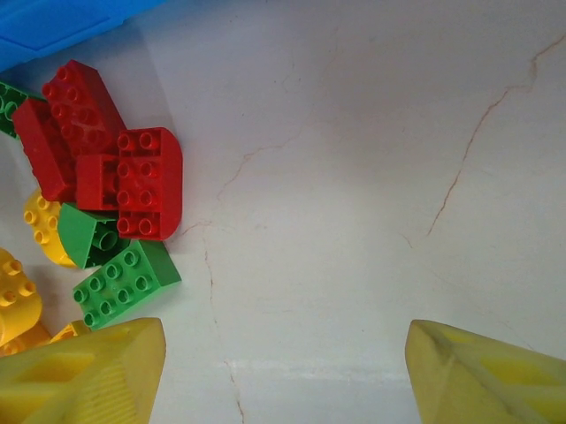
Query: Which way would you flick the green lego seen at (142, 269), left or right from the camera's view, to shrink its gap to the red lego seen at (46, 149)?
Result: left
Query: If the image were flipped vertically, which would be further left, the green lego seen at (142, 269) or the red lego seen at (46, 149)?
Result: the red lego
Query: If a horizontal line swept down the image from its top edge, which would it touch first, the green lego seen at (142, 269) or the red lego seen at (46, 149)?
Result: the red lego
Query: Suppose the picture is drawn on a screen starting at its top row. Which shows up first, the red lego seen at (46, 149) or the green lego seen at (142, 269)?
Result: the red lego
